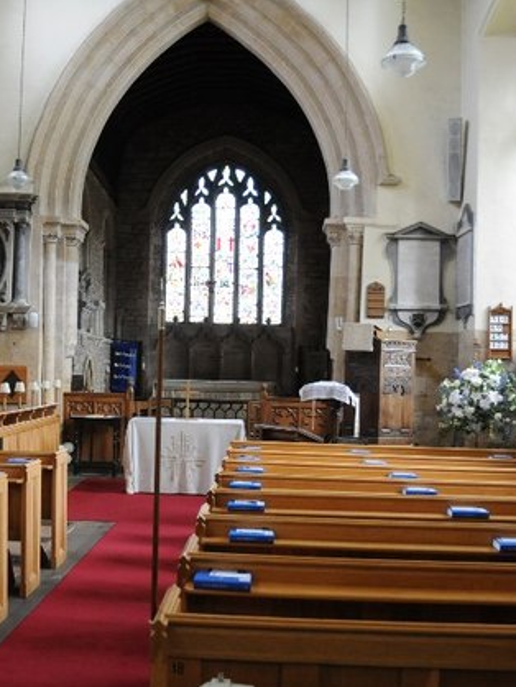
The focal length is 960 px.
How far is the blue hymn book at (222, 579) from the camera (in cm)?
264.5
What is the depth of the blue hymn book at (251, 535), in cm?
330.1
